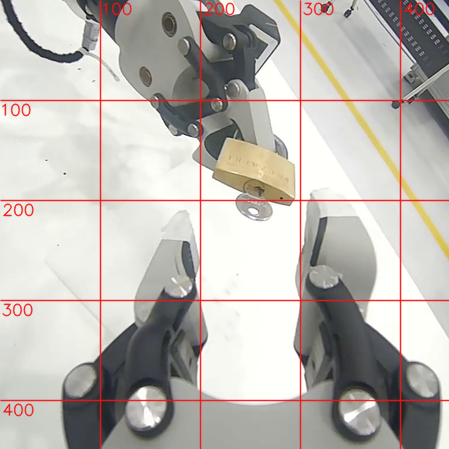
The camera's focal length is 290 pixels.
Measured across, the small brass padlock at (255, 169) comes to 28 millimeters.
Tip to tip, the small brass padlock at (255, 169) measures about 45 millimeters.
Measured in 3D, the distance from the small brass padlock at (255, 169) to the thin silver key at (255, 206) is 23 millimeters.
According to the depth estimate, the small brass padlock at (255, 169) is 157 millimeters from the camera.
